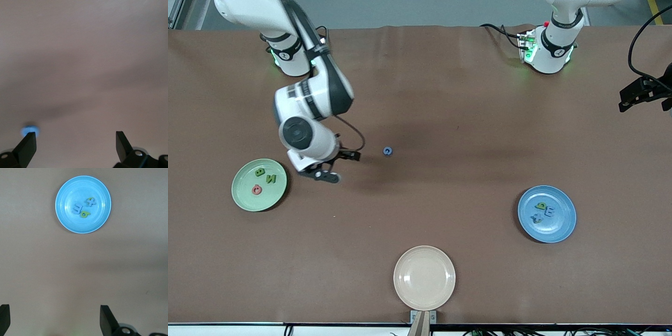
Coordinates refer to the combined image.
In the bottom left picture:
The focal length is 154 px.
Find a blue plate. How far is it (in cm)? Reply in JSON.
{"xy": [71, 222], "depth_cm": 57.9}
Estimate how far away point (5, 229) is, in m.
0.60
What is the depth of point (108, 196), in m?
0.54
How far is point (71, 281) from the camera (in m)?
0.64
